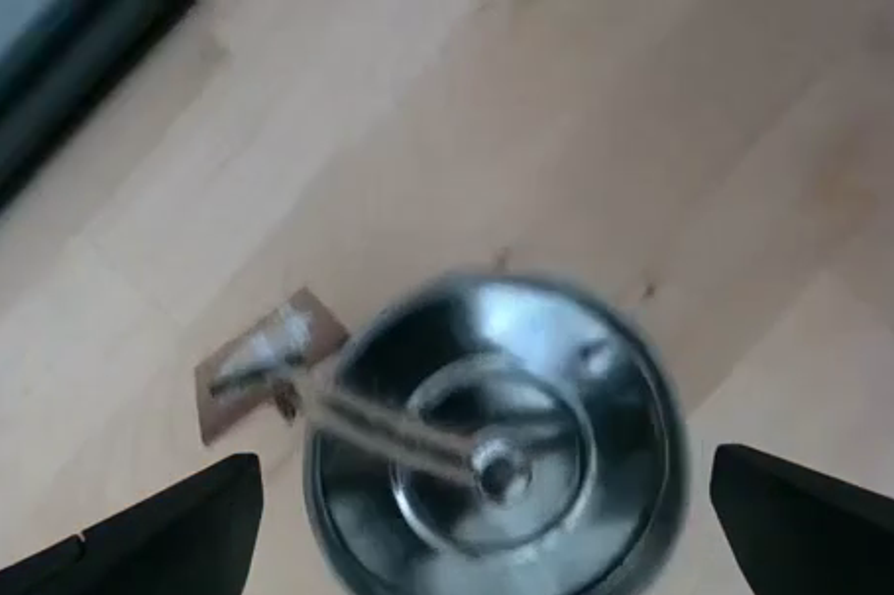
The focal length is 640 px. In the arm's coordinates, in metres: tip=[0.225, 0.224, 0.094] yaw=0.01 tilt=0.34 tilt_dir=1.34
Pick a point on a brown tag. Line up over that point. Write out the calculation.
Brown tag: pixel (303, 317)
Spot straight below the gripper: (433, 417)
Error right in the picture ≈ -0.041 m
Error up in the picture ≈ 0.031 m
Picture right, in the arm's axes = (cos(yaw), sin(yaw)) = (cos(0.01), sin(0.01)) = (1.000, 0.010)
Picture up, in the arm's axes = (-sin(yaw), cos(yaw)) = (-0.010, 1.000)
Move = error right · picture right + error up · picture up = -0.041 · (1.000, 0.010) + 0.031 · (-0.010, 1.000) = (-0.041, 0.031) m
Target = tip + move = (0.225, 0.224) + (-0.041, 0.031) = (0.184, 0.255) m
Length of the move = √((-0.041)² + 0.031²) = 0.051 m
Lined up before moving (within 0.02 m)? 0.051 ≥ 0.02, so no
